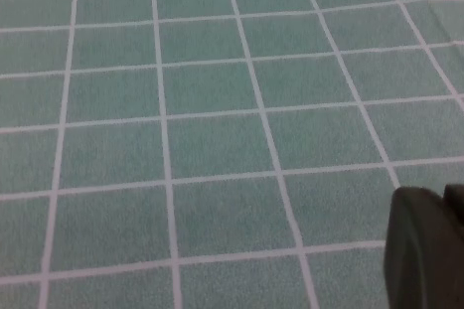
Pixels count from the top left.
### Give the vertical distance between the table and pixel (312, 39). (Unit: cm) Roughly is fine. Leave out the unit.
0

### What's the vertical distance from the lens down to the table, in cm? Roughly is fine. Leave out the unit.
20

